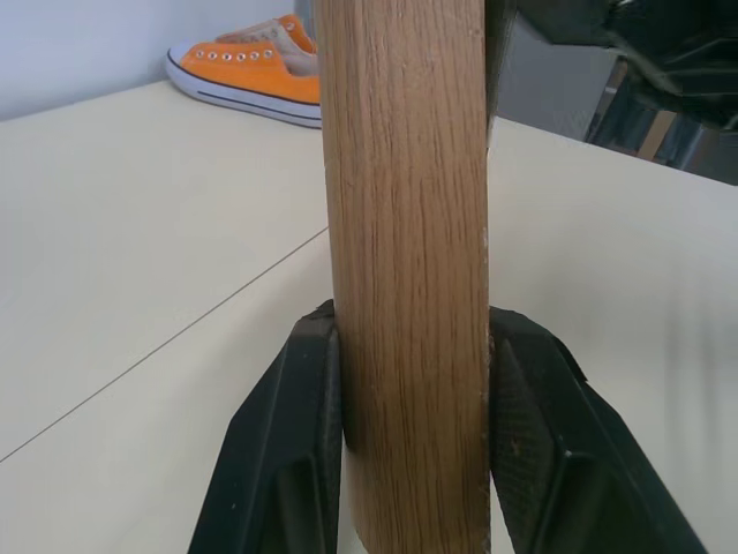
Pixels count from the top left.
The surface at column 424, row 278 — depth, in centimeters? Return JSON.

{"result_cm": 7.7}

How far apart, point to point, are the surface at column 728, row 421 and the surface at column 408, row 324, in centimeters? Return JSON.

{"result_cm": 28.6}

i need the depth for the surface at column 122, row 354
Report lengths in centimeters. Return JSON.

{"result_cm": 25.2}

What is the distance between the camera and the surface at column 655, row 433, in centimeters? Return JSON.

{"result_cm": 25.2}

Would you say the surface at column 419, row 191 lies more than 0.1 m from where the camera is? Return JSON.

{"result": false}

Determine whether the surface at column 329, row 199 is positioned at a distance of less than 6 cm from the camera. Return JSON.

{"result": false}

